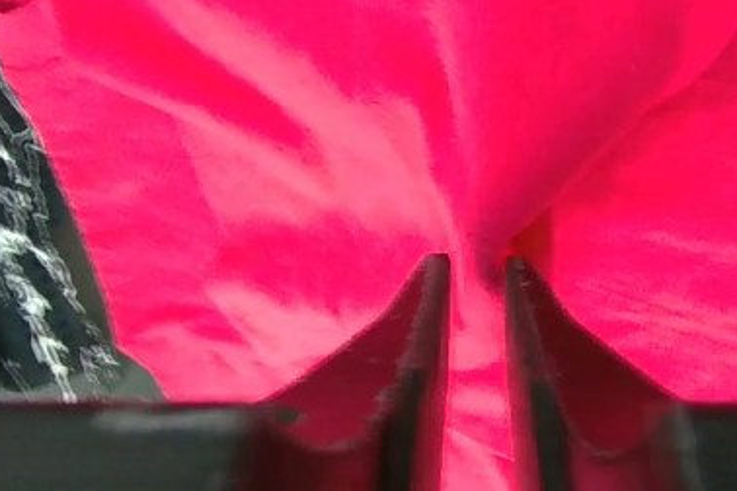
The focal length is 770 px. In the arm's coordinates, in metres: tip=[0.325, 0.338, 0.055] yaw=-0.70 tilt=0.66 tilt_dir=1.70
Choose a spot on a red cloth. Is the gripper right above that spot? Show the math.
Red cloth: at (698, 0)
Spot straight below the gripper: (532, 221)
Offset right in the picture ≈ 0.029 m
Offset up in the picture ≈ 0.049 m
Picture right, in the arm's axes = (cos(yaw), sin(yaw)) = (cos(-0.70), sin(-0.70)) = (0.765, -0.644)
Picture up, in the arm's axes = (-sin(yaw), cos(yaw)) = (0.644, 0.765)
Move = offset right × picture right + offset up × picture up = 0.029 × (0.765, -0.644) + 0.049 × (0.644, 0.765) = (0.054, 0.019) m
New position = tip + move = (0.325, 0.338) + (0.054, 0.019) = (0.379, 0.357) m
Length of the move = √(0.054² + 0.019²) = 0.057 m
Lined up (within 0.02 m)? 0.057 ≥ 0.02, so no
